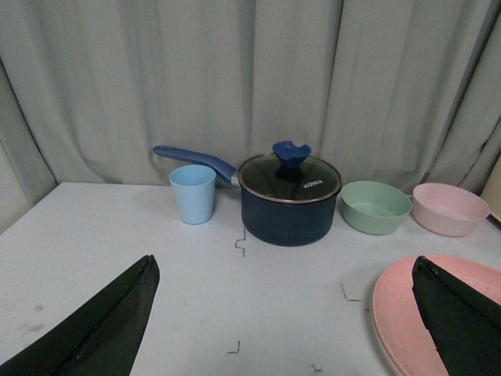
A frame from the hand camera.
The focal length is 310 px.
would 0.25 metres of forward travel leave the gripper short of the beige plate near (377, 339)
nope
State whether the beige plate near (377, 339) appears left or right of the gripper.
Right!
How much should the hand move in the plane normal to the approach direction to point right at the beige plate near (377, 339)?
0.130 metres right and 0.238 metres down
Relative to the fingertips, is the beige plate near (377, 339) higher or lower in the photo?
Lower
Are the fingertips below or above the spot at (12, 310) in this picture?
Above
